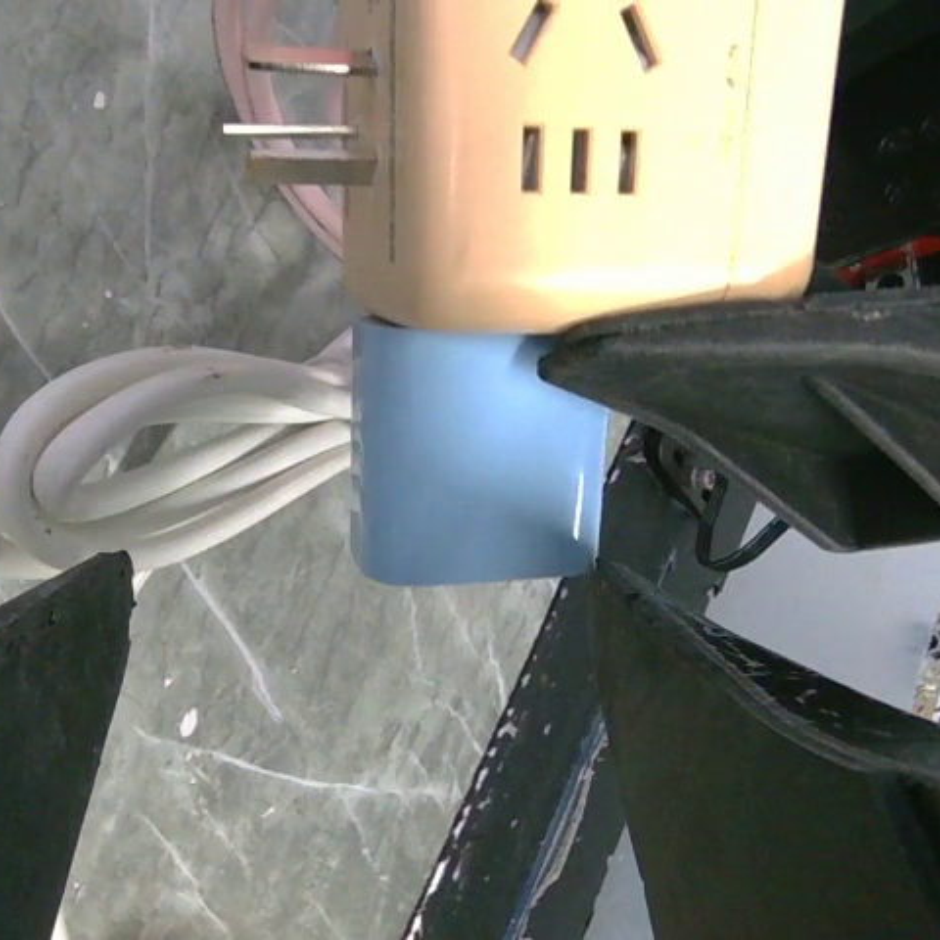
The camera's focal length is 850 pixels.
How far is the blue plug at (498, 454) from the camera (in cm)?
13.4
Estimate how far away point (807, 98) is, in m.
0.10
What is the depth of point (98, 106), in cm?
21.3
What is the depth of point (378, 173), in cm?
10.8
